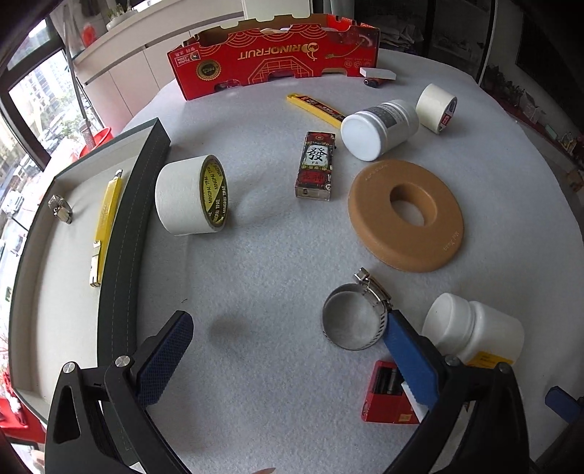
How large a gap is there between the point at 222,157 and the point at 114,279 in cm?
13.3

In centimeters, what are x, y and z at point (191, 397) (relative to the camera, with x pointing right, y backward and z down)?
(-5.4, -9.9, 8.5)

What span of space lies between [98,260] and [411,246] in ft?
0.718

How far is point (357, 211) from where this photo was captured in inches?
4.92

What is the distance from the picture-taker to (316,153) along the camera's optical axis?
0.156 metres

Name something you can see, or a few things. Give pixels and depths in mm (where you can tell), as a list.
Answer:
- white tape roll (189,195): 108 mm
- red cardboard fruit box (273,55)
- tan ring (405,214)
- metal hose clamp (355,315): 114 mm
- grey tray (135,204): 138 mm
- red case (389,391): 85 mm

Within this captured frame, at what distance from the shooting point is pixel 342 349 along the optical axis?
0.107 meters

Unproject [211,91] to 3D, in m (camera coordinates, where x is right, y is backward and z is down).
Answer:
(-0.108, -0.252, -0.227)

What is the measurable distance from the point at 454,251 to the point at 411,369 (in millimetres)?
79

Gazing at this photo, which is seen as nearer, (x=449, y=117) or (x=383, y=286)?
(x=383, y=286)

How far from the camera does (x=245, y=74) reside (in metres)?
0.238

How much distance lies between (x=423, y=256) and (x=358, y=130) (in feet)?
0.329

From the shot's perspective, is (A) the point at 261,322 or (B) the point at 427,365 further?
(A) the point at 261,322

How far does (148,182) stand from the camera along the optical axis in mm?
157

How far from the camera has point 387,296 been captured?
4.41 inches

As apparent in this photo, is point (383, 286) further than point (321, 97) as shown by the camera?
No

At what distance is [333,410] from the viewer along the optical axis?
0.093 meters

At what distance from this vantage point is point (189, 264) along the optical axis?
0.136 meters
